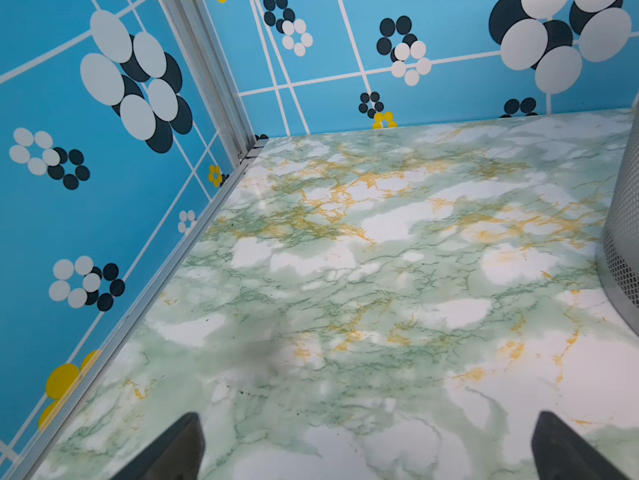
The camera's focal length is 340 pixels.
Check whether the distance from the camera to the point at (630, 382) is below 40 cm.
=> Yes
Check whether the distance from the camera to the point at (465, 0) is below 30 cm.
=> No
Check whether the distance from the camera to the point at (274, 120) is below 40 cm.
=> No
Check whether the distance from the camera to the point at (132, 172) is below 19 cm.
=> No
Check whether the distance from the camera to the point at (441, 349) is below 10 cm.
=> No
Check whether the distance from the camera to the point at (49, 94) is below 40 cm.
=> Yes
